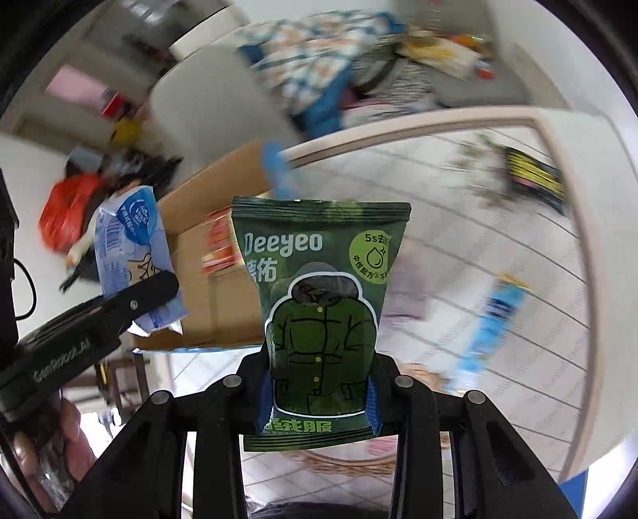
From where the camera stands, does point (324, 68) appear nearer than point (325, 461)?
No

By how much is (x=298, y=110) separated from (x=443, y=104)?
1.642ft

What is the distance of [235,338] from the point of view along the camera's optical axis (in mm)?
385

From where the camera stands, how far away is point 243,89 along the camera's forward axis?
55.6 cm

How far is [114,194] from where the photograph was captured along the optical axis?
124.2 centimetres

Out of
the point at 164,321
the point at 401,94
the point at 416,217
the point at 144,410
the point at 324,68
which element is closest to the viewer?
the point at 144,410

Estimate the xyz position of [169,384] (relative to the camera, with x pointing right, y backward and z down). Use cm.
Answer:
(-34.8, -46.1, 26.8)

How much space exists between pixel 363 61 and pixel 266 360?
0.883m

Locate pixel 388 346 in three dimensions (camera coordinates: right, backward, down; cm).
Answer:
(9.5, -30.5, 9.9)

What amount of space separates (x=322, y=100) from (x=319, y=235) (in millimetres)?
805

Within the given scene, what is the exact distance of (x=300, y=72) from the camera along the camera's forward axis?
60.5 cm

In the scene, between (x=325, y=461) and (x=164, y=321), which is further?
(x=325, y=461)

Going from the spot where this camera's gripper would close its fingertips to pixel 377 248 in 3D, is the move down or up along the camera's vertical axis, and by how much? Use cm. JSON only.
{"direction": "up", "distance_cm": 4.5}

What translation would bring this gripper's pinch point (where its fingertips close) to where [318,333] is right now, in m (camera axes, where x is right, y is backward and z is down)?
(-0.001, 0.043, -0.014)

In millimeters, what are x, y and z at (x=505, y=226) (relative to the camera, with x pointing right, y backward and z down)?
(259, -260, -62)

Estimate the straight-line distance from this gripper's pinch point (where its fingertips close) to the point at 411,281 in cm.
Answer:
21.5

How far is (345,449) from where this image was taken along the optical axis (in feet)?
0.999

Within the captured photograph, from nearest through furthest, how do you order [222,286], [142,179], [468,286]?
[468,286]
[222,286]
[142,179]

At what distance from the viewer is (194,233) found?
1.496 feet

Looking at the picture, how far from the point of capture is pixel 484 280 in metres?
0.267

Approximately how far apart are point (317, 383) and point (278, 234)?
0.057 meters

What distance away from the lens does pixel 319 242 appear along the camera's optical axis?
8.7 cm

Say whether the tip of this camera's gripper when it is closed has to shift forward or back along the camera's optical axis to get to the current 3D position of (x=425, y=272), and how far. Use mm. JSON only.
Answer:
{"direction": "forward", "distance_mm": 170}

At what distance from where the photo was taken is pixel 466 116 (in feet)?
0.945

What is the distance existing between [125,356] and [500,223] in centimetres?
252.9

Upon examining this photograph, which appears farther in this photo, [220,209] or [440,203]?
[220,209]

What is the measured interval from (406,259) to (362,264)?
0.246 m
